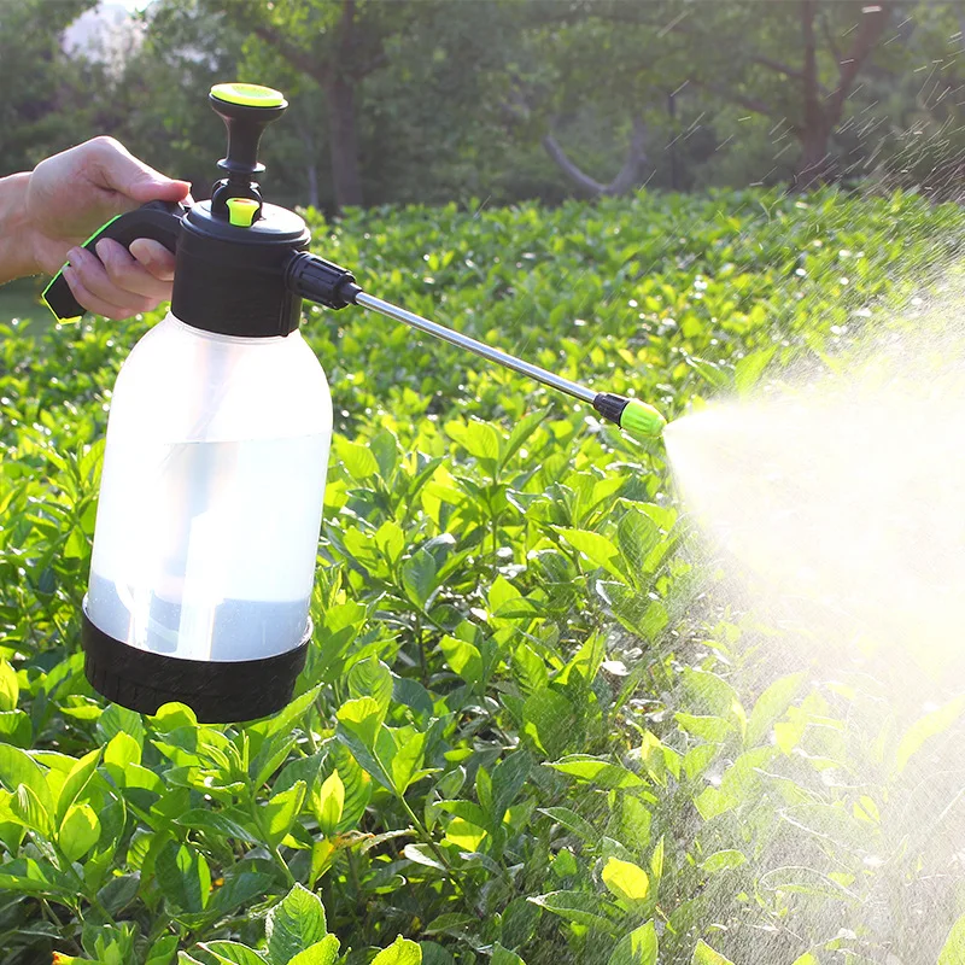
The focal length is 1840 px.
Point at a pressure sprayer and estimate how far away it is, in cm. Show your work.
Location: (227, 450)
Endpoints: (183, 701), (285, 103)
Size in pixels = √((285 − 183)² + (701 − 103)²) = 607 px
True size ≈ 31.6 cm
Depth = focal length × true size ÷ size in pixels = 1840 × 31.6 ÷ 607 = 95.8 cm
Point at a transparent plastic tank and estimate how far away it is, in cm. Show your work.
Location: (210, 495)
Endpoints: (191, 659), (232, 338)
Size in pixels = √((232 − 191)² + (659 − 338)²) = 324 px
True size ≈ 16.9 cm
Depth = focal length × true size ÷ size in pixels = 1840 × 16.9 ÷ 324 = 96.0 cm
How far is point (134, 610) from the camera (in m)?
0.96
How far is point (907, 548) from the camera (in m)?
1.15
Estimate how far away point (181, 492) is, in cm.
95.7
